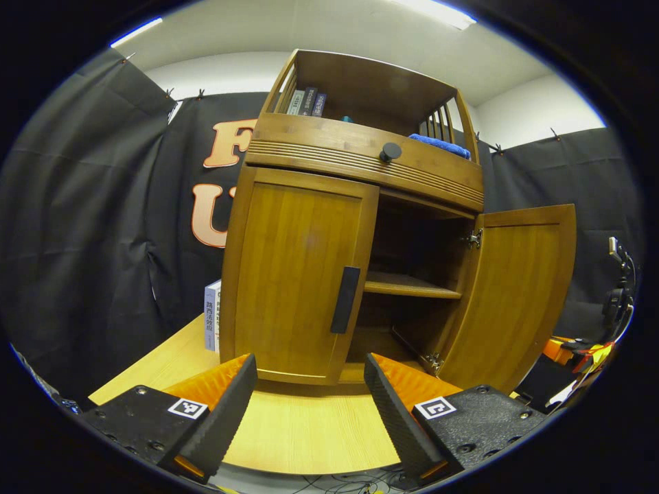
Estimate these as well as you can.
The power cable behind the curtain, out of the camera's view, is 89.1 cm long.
**Need depth of the shoe cabinet @ 355,226 from the camera. No need to be exact. Reply in plain English.**
The image puts the shoe cabinet @ 355,226 at a depth of 0.43 meters.

**Which would the camera see as farther away: the surface at 215,294 or the surface at 387,101? Reply in plain English.**
Between the surface at 387,101 and the surface at 215,294, the one that lies farther from the camera is the surface at 387,101.

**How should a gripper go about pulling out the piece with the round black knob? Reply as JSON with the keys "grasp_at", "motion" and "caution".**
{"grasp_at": "the round black knob", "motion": "pull straight outward, slowly and evenly", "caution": "avoid jerking, so the things on the shelf above don't shift"}

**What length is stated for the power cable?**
89.1 cm

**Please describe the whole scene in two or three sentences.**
A brown wooden cabinet stands on a light wooden surface, with books and a blue cloth-like item on its open top section. Black curtains hang behind it, with large orange letters on the left. The two jaws of a gripper reach in from the bottom of the view.

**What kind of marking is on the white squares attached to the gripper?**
Each white square carries a black-and-white coded marker pattern.

**Tell me the distance between the surface at 405,267 and the shoe cabinet @ 355,226. No need to be exact. Reply in plain English.**
Going straight from the surface at 405,267 to the shoe cabinet @ 355,226 covers 0.46 meters.

